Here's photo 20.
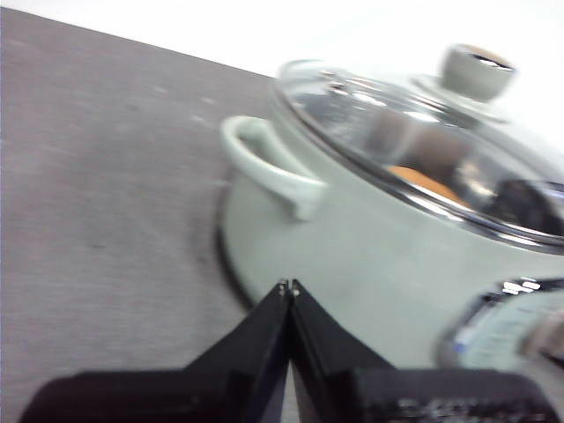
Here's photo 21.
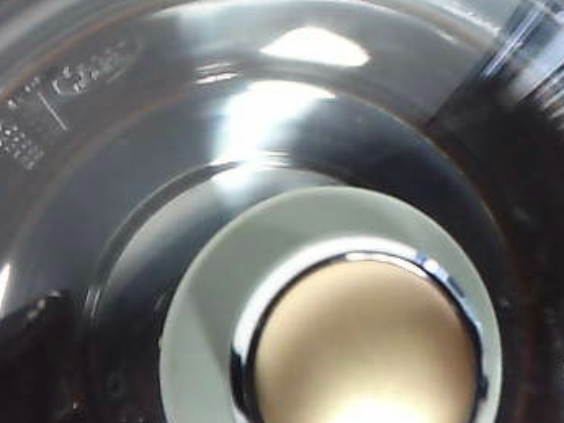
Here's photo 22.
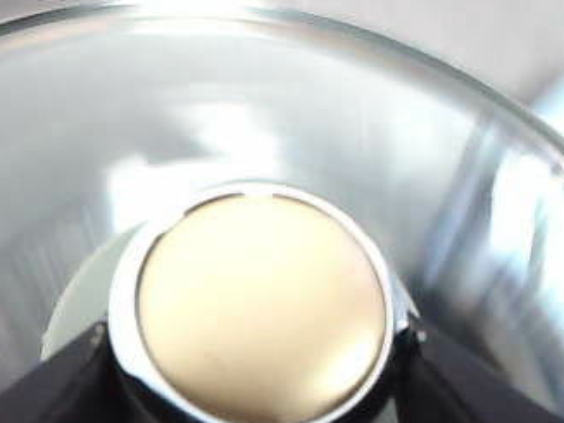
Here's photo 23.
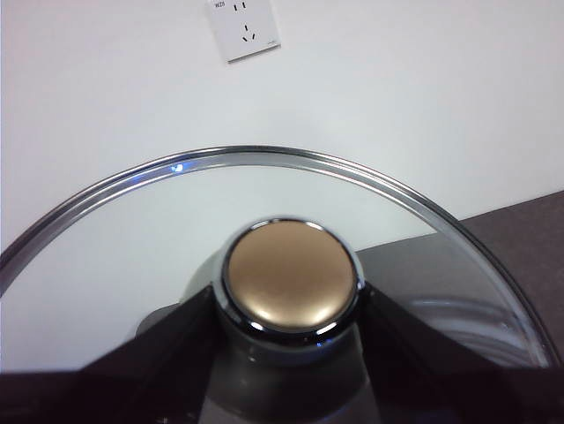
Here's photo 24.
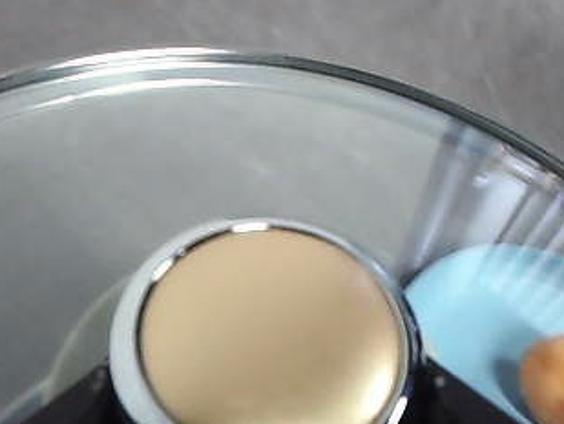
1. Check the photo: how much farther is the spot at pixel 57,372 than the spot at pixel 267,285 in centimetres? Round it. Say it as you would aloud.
Three centimetres
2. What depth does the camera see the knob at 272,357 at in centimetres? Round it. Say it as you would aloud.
Ten centimetres
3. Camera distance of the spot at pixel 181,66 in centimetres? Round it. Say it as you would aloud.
Twenty centimetres
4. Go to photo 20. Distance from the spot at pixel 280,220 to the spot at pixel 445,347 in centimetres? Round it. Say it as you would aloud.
Twelve centimetres
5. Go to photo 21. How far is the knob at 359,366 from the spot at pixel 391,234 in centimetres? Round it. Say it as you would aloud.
Two centimetres
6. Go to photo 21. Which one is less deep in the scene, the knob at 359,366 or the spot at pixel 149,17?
The knob at 359,366
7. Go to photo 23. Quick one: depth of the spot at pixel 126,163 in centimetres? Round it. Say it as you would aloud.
Seventy centimetres
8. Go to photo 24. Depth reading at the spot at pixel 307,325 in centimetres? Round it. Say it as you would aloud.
Eleven centimetres
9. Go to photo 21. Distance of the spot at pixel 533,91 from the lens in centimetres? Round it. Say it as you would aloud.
Eighteen centimetres
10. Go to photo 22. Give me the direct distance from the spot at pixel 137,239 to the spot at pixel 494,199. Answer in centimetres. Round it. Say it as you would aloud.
Eleven centimetres
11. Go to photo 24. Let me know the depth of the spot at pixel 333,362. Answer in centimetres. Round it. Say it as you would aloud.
Ten centimetres
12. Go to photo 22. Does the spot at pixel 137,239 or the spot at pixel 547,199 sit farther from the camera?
The spot at pixel 547,199
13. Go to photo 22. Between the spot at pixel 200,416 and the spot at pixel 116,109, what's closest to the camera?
The spot at pixel 200,416
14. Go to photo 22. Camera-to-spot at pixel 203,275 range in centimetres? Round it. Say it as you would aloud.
Eleven centimetres
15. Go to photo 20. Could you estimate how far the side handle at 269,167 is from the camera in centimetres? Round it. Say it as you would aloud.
Twenty-one centimetres
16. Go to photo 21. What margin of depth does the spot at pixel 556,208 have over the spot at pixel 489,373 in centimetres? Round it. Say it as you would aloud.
Seven centimetres
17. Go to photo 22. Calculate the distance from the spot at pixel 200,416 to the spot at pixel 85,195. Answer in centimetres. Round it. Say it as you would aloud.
Eleven centimetres
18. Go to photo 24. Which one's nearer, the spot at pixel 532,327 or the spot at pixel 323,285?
The spot at pixel 323,285
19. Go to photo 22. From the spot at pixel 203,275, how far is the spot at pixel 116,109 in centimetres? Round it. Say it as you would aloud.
Ten centimetres
